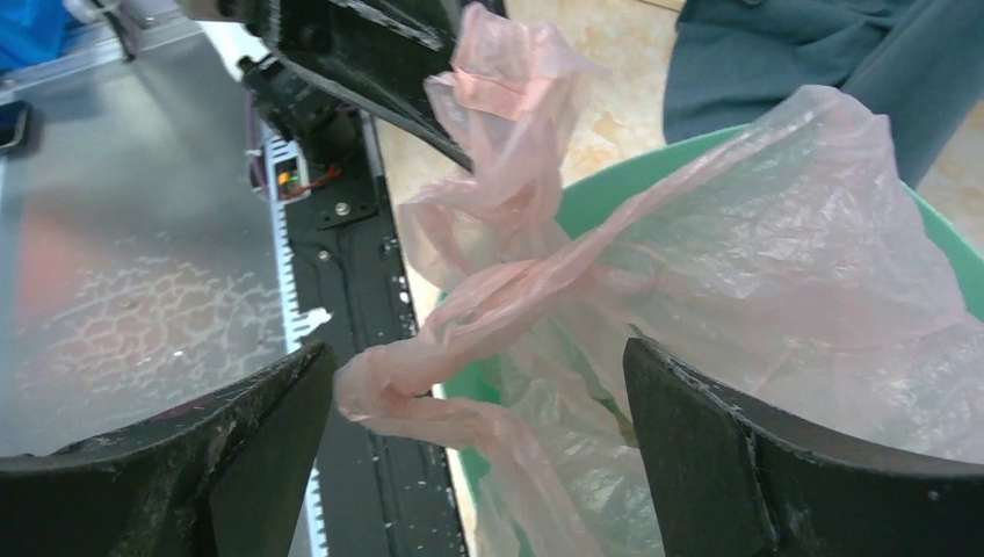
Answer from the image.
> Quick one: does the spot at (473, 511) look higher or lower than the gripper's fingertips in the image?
lower
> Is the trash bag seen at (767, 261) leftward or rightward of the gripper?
right
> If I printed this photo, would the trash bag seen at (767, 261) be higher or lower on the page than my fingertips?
higher
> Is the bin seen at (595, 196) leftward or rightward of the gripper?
right
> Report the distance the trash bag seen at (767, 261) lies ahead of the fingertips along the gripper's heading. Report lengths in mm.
approximately 10 mm
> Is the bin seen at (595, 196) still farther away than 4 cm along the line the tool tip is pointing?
yep
